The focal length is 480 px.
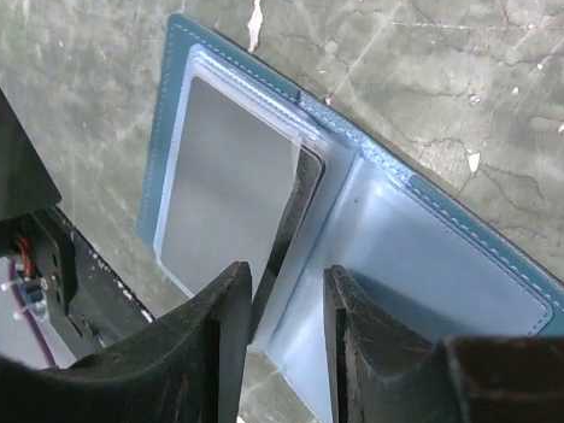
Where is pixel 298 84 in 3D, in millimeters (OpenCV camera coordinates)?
(5, -39, 147)

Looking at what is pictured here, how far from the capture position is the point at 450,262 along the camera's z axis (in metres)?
0.120

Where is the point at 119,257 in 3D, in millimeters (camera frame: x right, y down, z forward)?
(-94, 27, 280)

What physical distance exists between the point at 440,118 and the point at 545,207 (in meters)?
0.032

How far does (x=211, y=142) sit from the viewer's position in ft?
0.525

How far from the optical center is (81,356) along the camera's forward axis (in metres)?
0.368

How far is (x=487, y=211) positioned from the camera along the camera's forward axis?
11.3cm

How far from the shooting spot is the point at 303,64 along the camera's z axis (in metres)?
0.143

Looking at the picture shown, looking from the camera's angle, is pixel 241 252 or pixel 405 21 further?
pixel 241 252

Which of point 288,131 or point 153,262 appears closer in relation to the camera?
point 288,131

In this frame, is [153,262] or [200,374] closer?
[200,374]

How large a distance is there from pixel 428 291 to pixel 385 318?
0.037 metres

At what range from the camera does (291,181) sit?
0.140 metres

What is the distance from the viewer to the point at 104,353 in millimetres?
80

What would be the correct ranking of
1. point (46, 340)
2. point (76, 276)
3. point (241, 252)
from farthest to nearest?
point (46, 340)
point (76, 276)
point (241, 252)

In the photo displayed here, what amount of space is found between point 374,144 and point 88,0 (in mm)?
173

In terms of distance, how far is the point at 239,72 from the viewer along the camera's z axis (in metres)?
0.148

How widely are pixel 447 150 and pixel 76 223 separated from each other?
0.268 m

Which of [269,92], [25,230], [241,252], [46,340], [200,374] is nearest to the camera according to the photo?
[200,374]

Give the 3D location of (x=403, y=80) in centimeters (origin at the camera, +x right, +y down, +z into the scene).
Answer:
(3.1, -3.4, 12.0)

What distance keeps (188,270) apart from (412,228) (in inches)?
3.91

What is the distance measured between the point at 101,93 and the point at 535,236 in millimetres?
212

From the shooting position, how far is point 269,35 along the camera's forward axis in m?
0.150
